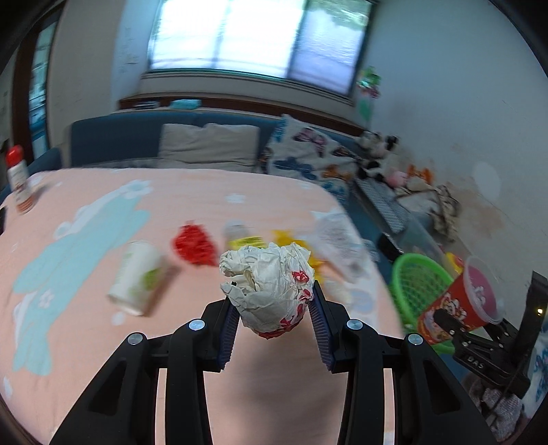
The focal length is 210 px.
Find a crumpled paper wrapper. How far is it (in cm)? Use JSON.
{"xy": [269, 290], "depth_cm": 8.7}
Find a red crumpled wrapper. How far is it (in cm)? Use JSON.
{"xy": [195, 244], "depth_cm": 28.6}
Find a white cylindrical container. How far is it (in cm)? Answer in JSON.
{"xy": [137, 277], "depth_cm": 21.2}
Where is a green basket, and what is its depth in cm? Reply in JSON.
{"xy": [415, 290], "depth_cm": 47.3}
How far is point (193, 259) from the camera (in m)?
0.294
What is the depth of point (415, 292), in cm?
47.4
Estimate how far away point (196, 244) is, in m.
0.287
